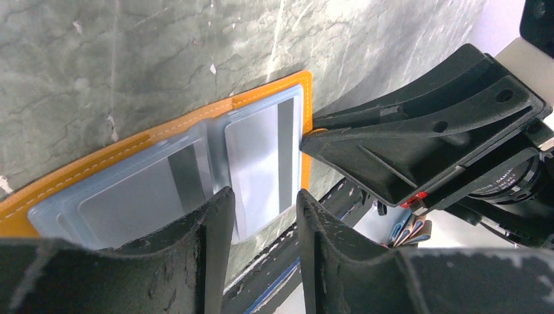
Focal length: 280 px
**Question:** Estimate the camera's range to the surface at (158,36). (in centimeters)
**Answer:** Close to 10.3 centimeters.

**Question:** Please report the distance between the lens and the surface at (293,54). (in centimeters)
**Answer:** The surface at (293,54) sits about 16.1 centimeters away.

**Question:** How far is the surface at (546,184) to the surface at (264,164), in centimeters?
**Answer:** Best guess: 19.9 centimeters.

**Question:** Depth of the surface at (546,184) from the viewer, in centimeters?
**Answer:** About 19.6 centimeters from the camera.

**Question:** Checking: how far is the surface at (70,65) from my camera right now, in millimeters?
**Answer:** Somewhere near 88 millimeters.

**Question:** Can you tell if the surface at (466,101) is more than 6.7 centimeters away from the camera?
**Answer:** Yes

